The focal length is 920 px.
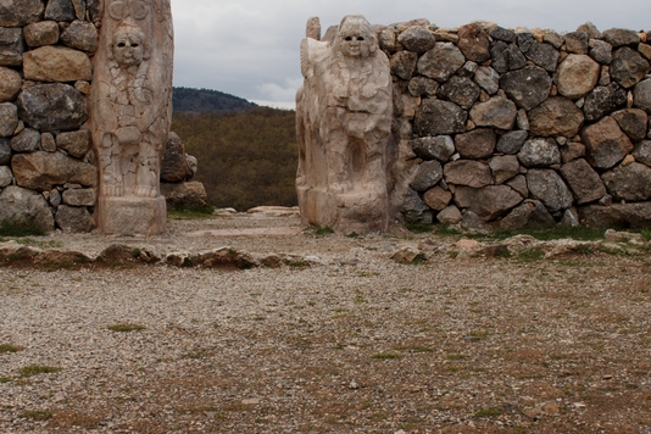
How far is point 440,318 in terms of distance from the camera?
5.86 metres

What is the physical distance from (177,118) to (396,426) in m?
24.2

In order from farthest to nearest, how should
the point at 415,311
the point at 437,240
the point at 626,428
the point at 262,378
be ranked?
the point at 437,240 → the point at 415,311 → the point at 262,378 → the point at 626,428

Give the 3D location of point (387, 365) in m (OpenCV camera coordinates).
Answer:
(0.32, 0.76, 4.77)

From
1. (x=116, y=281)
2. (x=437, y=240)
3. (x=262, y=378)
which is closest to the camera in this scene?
(x=262, y=378)

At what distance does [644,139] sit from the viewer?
11760 mm

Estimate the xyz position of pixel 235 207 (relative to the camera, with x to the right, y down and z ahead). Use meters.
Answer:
(-1.87, -0.19, 19.00)

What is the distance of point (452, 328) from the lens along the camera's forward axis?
557 centimetres

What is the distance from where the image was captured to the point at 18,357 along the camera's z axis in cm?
488

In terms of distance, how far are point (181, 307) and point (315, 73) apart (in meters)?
5.61

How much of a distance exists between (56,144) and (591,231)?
6.61 metres

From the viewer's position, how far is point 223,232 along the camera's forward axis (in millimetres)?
11531

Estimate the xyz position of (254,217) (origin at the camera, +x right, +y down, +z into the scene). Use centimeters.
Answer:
(-113, 1, 1442)

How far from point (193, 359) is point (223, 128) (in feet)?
66.5

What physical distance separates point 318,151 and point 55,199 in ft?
10.7

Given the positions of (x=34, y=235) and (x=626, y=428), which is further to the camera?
(x=34, y=235)

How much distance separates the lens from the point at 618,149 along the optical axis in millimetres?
11743

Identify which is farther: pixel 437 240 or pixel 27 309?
pixel 437 240

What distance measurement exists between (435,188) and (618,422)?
8.07 metres

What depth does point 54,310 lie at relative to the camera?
6.12m

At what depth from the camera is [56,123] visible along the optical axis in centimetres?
1069

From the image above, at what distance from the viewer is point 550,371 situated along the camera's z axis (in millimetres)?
4559

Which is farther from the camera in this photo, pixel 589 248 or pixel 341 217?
pixel 341 217
